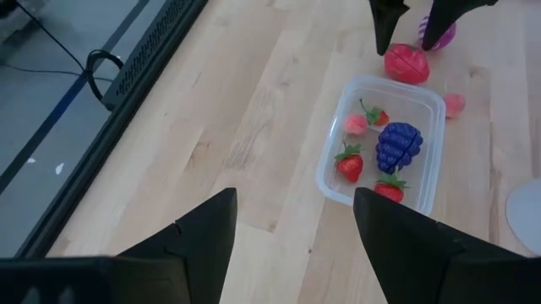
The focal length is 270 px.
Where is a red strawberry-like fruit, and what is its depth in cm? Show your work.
Location: (350, 161)
Opposite edges: (349, 145), (349, 180)
Apparent span = 180 − 145 = 35 px
Actual span ≈ 4.2 cm
Distance from the camera = focal length × actual span / apparent span = 270 × 4.2 / 35 = 32.4 cm
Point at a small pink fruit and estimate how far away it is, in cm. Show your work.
Location: (455, 100)
Opposite edges: (454, 94), (454, 116)
Apparent span = 116 − 94 = 22 px
Actual span ≈ 3.0 cm
Distance from the camera = focal length × actual span / apparent span = 270 × 3.0 / 22 = 36.8 cm
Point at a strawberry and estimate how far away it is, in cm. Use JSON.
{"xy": [376, 115], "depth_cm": 36.6}
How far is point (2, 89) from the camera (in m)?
1.563
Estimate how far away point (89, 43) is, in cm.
171.5
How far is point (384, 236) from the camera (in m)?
0.083
